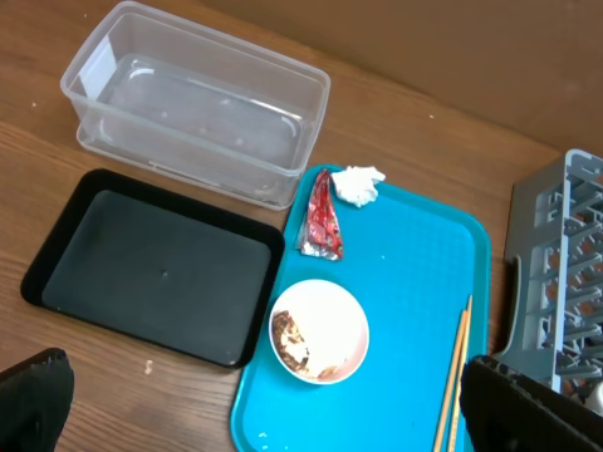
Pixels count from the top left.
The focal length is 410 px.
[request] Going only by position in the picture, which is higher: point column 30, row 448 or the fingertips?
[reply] The fingertips
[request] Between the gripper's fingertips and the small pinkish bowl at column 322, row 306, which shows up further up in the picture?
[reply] The small pinkish bowl at column 322, row 306
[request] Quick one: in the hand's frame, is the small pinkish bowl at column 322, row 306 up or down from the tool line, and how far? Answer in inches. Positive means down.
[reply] 9.6
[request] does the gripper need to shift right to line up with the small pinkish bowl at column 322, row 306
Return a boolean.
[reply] True
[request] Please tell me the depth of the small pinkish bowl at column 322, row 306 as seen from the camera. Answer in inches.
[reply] 20.2
